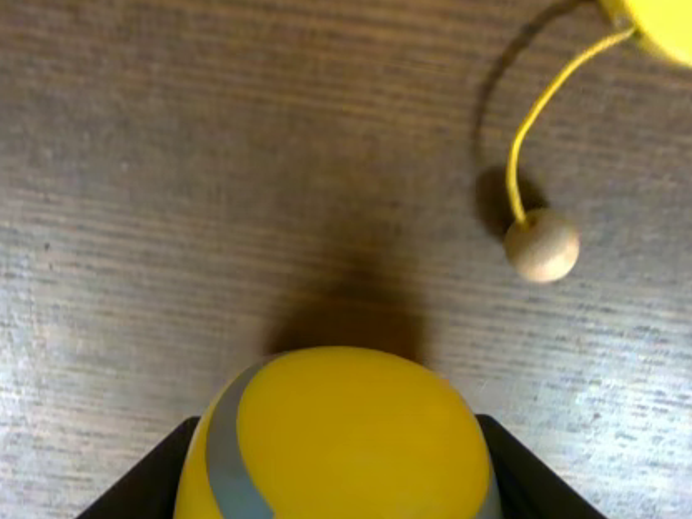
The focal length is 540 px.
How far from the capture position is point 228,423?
2.93 inches

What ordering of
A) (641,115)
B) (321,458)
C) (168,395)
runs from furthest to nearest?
(168,395) → (641,115) → (321,458)

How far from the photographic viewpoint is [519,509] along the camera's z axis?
0.068m

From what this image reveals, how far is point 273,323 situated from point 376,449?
0.130 ft

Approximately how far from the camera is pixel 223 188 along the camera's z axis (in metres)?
0.095

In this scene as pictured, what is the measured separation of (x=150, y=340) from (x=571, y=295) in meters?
0.081

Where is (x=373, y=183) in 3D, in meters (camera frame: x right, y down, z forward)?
(0.005, -0.013, 0.094)

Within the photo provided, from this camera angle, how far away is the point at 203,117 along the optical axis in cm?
9.0

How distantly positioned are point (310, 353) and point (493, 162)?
45 millimetres

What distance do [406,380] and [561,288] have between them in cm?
3.8

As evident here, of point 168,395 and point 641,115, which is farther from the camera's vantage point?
point 168,395

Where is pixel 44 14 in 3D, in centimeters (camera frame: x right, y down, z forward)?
(-4.8, -3.9, 8.5)

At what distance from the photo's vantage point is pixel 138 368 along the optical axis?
10.8cm

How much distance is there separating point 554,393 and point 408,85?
0.067 meters

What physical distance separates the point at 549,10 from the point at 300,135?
0.145ft

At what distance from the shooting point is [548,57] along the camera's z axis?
0.283ft

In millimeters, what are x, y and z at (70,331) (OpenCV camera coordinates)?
(-54, 14, 105)

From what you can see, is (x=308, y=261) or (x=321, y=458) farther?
(x=308, y=261)

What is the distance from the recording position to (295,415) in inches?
2.91

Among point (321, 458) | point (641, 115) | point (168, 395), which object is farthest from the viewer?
point (168, 395)

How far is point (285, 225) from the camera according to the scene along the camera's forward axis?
0.097m

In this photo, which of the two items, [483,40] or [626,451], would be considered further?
[626,451]

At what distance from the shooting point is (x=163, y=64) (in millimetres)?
87
